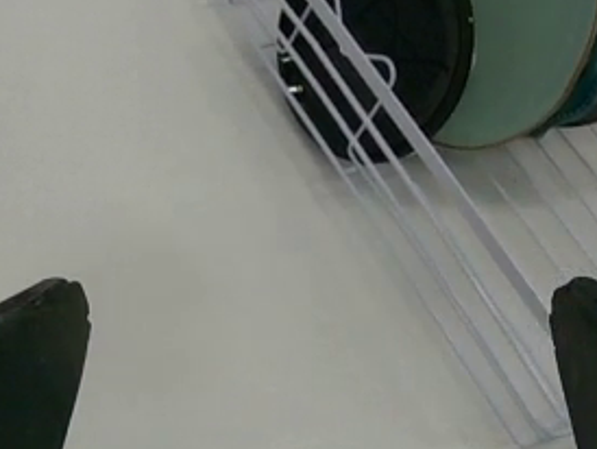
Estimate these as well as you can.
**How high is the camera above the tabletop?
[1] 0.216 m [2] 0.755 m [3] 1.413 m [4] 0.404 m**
4

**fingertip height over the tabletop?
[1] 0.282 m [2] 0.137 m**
1

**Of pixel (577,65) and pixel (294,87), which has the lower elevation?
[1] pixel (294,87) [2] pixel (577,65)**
1

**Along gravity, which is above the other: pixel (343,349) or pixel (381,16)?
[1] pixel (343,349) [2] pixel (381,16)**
2

